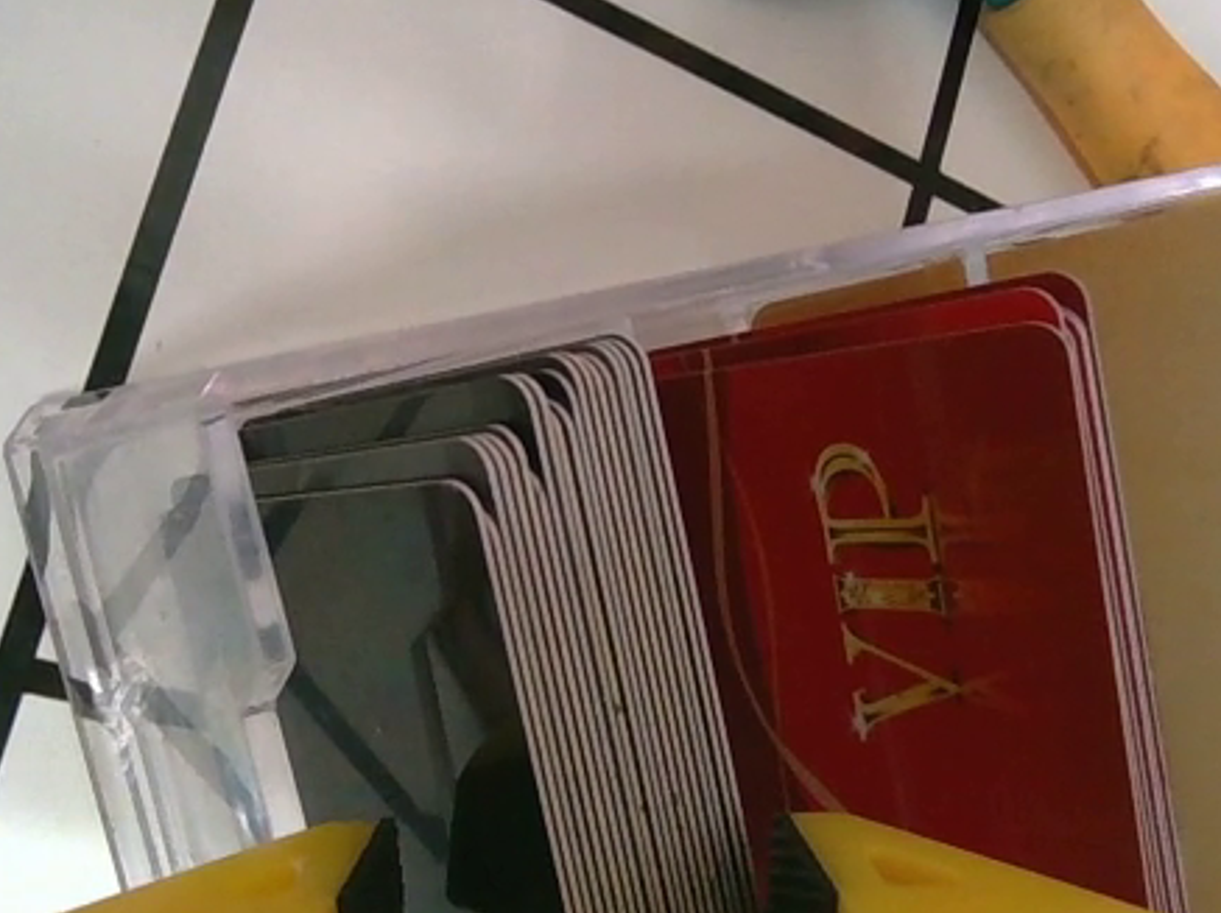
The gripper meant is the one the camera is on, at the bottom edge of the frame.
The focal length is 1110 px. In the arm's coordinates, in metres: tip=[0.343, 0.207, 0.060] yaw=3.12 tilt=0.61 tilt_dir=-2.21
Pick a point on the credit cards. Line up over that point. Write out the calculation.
Credit cards: at (926, 598)
Where the gripper would land: (435, 756)
Gap right in the image ≈ 0.029 m
Gap up in the image ≈ 0.023 m
Image right, in the arm's axes = (cos(yaw), sin(yaw)) = (cos(3.12), sin(3.12)) = (-1.000, 0.022)
Image up, in the arm's axes = (-sin(yaw), cos(yaw)) = (-0.022, -1.000)
Move = gap right * image right + gap up * image up = 0.029 * (-1.000, 0.022) + 0.023 * (-0.022, -1.000) = (-0.030, -0.022) m
New position = tip + move = (0.343, 0.207) + (-0.030, -0.022) = (0.313, 0.185) m
Length of the move = sqrt((-0.030)^2 + (-0.022)^2) = 0.037 m
Lined up to begin with (within 0.02 m)? 0.037 >= 0.02, so no
